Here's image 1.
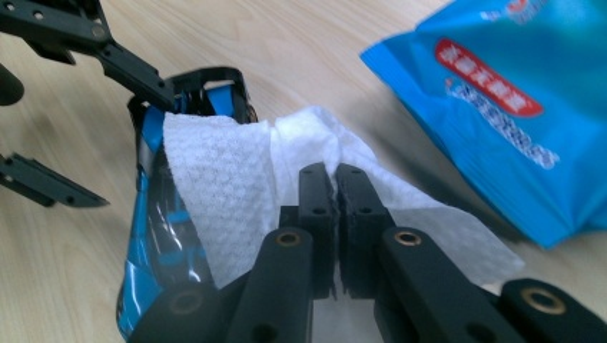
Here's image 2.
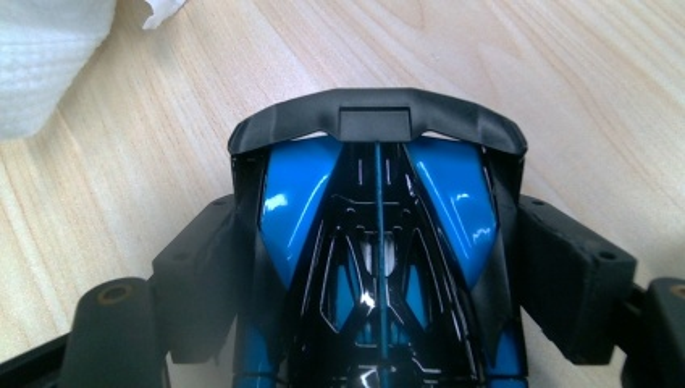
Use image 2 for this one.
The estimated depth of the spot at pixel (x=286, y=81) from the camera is 12.6 cm.
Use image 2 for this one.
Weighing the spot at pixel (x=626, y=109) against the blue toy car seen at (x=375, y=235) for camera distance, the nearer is the blue toy car seen at (x=375, y=235).
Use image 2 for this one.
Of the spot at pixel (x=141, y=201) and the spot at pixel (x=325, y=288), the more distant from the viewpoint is the spot at pixel (x=141, y=201).
